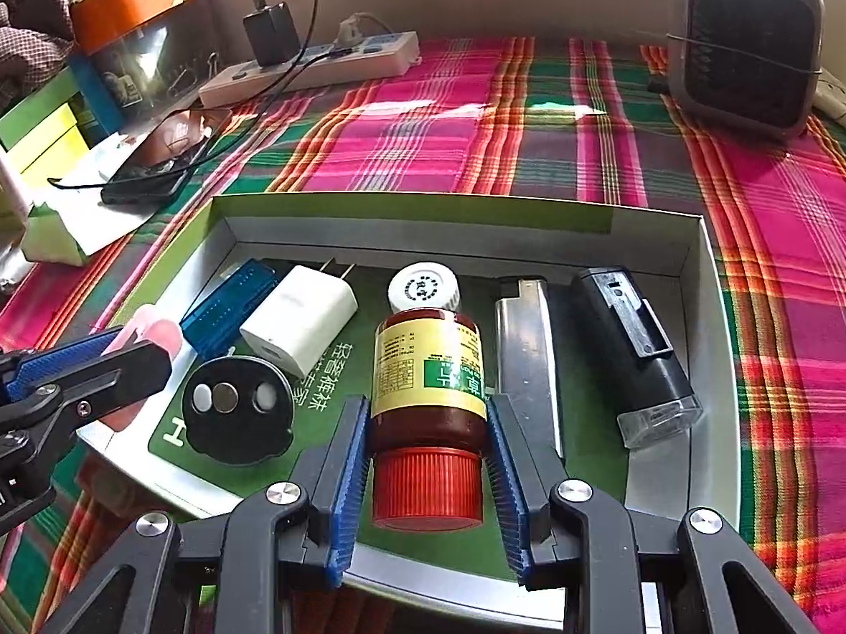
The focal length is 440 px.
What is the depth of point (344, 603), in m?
0.114
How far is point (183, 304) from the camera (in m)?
0.207
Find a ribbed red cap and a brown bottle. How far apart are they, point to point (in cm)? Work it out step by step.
Ribbed red cap: pixel (423, 488), depth ≈ 9.3 cm
Brown bottle: pixel (427, 400), depth ≈ 10.3 cm
Difference in the image plane ≈ 1.8 cm
Depth difference = 10.3 − 9.3 = 1.0 cm
Total distance = √(difference in the image plane² + depth difference²) = √(1.8² + 1.0²) = 2.1 cm
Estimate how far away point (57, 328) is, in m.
0.233
